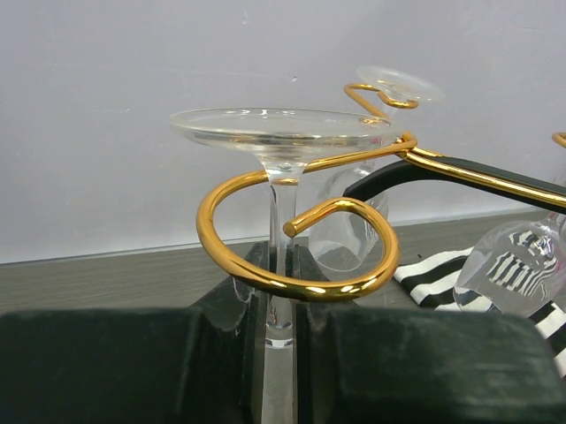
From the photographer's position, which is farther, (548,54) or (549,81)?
(549,81)

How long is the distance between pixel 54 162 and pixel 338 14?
362 mm

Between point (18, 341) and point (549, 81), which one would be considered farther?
point (549, 81)

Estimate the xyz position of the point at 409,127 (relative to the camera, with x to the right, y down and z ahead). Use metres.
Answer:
(0.191, -0.131, 0.526)

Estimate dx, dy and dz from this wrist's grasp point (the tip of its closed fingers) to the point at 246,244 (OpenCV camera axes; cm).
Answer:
(-5.3, 2.9, 36.8)

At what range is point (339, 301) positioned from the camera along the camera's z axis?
8.3 centimetres

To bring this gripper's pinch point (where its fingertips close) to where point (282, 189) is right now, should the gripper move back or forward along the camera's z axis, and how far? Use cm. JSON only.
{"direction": "back", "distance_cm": 3.9}

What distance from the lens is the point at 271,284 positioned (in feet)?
0.265

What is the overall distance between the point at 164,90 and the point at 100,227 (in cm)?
20.1

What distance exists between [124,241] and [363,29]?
0.412 meters

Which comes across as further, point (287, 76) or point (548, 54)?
point (548, 54)

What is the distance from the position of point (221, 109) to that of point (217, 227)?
17.9 cm

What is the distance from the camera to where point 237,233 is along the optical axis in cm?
52.7

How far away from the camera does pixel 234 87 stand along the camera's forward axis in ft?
1.322

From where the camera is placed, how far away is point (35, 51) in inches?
12.59

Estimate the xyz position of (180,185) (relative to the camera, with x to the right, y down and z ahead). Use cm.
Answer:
(-13.4, -3.6, 45.4)

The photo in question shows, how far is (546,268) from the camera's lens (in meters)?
0.278

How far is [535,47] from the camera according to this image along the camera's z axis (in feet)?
1.693

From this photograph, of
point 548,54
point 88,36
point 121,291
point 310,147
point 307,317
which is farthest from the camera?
point 548,54

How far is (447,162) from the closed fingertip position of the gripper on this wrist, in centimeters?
9.4

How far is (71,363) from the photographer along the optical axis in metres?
0.031

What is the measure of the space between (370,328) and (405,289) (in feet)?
1.594

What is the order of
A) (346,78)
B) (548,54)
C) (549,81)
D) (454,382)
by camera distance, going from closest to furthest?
(454,382)
(346,78)
(548,54)
(549,81)

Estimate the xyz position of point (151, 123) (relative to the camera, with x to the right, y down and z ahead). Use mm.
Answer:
(-150, -103, 394)

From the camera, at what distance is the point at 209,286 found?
438 mm

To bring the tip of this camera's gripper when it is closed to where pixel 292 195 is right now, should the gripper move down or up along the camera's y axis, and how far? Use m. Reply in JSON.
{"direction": "up", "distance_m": 0.023}

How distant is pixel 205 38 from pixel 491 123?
486 mm
